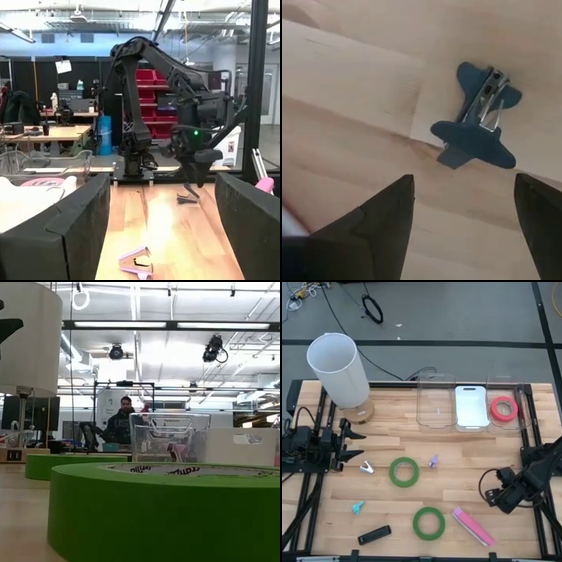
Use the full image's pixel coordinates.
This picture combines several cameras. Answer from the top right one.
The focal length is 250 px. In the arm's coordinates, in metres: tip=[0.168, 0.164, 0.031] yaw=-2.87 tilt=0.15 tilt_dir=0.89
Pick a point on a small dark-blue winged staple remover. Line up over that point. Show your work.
Small dark-blue winged staple remover: pixel (474, 123)
Where the gripper would land: (470, 144)
Offset right in the picture: about 0.001 m
Offset up in the picture: about 0.011 m
Picture right, in the arm's axes = (cos(yaw), sin(yaw)) = (cos(-2.87), sin(-2.87)) = (-0.963, -0.268)
Picture up, in the arm's axes = (-sin(yaw), cos(yaw)) = (0.268, -0.963)
Move = offset right * picture right + offset up * picture up = 0.001 * (-0.963, -0.268) + 0.011 * (0.268, -0.963) = (0.002, -0.011) m
New position = tip + move = (0.168, 0.164) + (0.002, -0.011) = (0.170, 0.153) m
Distance to move = sqrt(0.002^2 + (-0.011)^2) = 0.011 m
Already lined up (within 0.02 m)? 0.011 < 0.02, so yes
